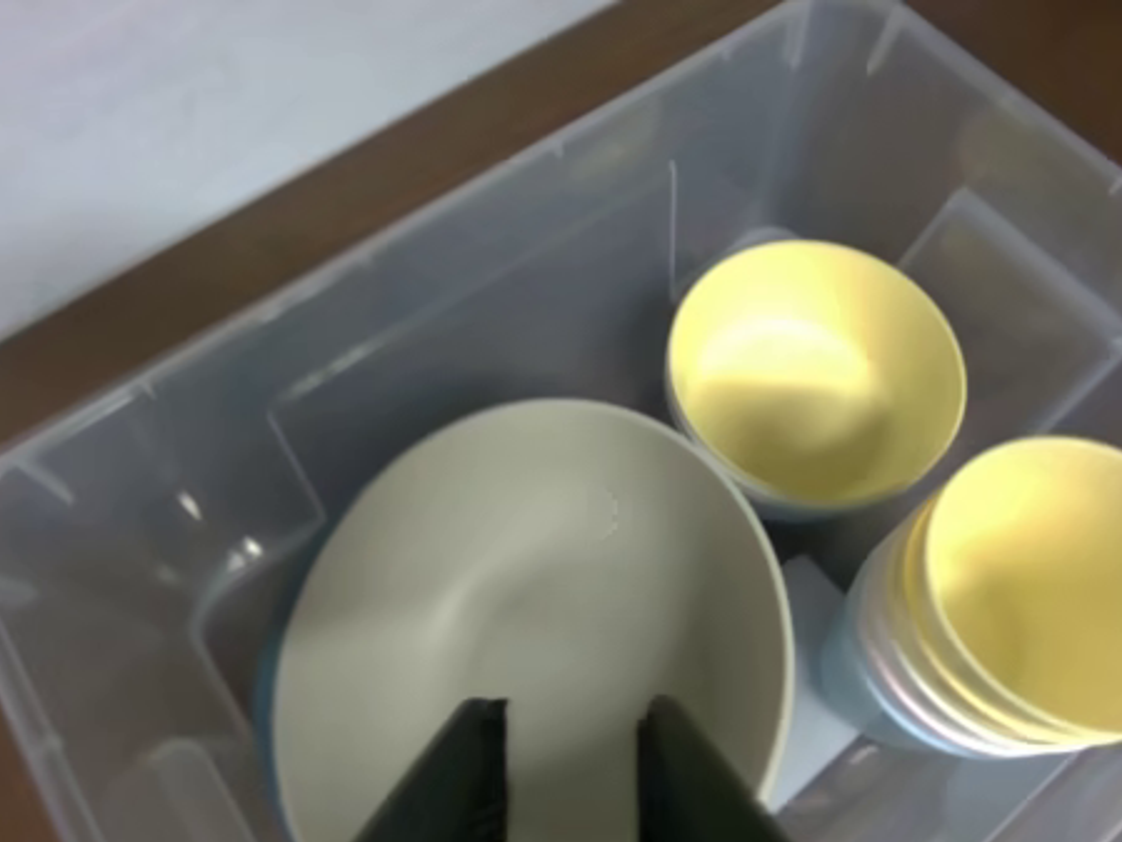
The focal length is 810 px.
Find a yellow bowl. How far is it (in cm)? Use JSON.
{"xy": [815, 361], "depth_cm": 36.4}
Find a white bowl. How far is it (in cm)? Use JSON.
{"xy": [543, 575], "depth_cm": 30.4}
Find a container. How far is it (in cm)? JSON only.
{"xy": [833, 133], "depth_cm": 36.0}
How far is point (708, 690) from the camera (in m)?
0.261
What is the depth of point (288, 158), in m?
0.442
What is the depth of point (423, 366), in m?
0.323
